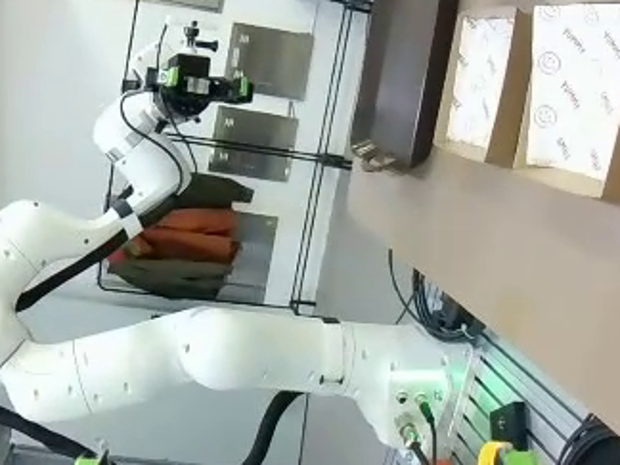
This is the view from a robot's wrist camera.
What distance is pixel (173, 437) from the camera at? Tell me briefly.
Around 15.3 ft.
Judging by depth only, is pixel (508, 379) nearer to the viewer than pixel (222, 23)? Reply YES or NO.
YES.
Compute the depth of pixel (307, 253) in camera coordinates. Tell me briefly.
Roughly 15.0 ft from the viewpoint.
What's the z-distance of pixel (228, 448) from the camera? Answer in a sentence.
Pixel (228, 448) sits about 15.6 ft away.
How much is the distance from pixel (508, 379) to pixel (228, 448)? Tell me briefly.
About 13.9 ft.
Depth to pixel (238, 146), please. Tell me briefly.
Maybe 14.4 ft.
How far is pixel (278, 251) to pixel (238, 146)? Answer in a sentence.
It's about 2.4 ft.
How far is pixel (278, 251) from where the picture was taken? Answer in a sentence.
I'd say 14.9 ft.
